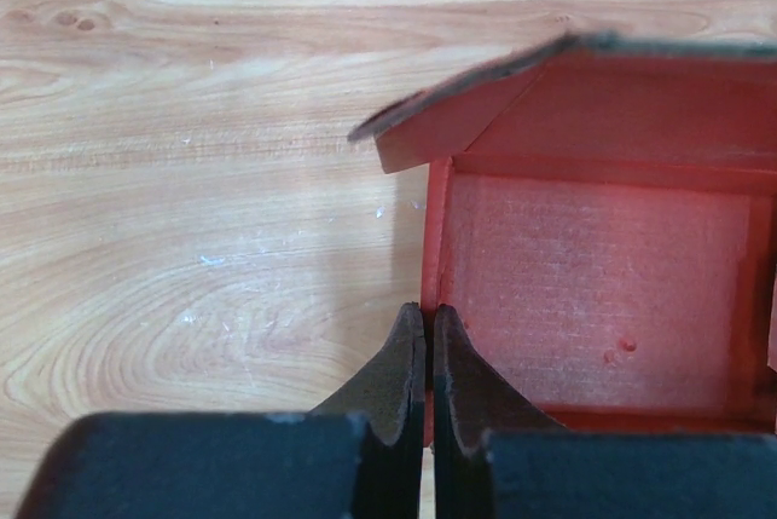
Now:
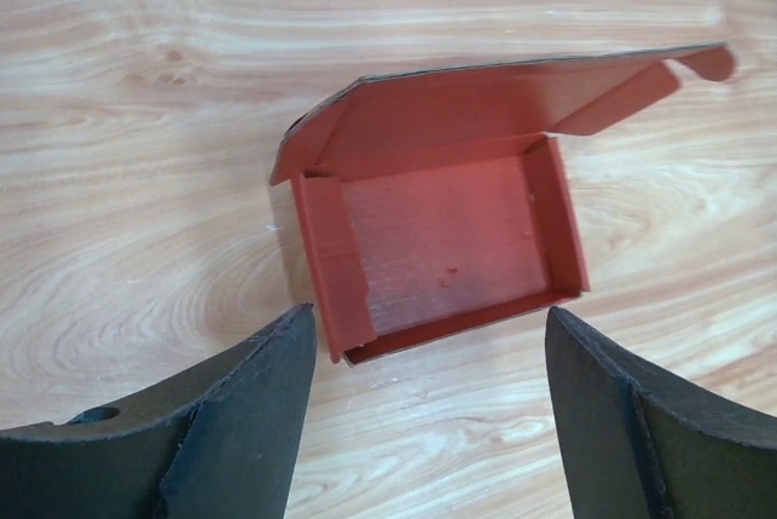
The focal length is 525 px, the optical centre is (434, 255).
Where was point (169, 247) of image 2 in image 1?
[56, 276]
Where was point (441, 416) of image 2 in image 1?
out of view
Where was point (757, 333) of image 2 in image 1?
out of view
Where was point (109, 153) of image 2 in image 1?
out of view
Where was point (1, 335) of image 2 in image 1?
out of view
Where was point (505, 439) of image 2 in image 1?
out of view
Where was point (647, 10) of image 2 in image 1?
out of view
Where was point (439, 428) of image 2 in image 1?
out of view
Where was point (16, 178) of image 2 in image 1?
out of view
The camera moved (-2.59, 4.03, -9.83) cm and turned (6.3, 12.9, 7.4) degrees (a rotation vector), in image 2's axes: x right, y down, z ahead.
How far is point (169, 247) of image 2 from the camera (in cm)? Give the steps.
Same point in image 1: (56, 276)
Lens distortion: small
With the camera's turn undone = (56, 276) rotated by (-6.3, -12.9, -7.4) degrees = (-160, 416)
Shift in x = -160 - 169 = -329 px
Pixels from centre = -160 - 434 = -594 px
Depth = (focal length * move right - pixels from centre * move ahead) / shift = (525 * (-2.59) - (-594) * (-9.83)) / (-329) = (-1359.75 - 5839.02) / (-329) = -7198.77 / (-329) = 21.9 cm
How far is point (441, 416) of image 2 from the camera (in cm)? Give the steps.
Same point in image 1: out of view, so can't triangulate
Depth: about 25.4 cm
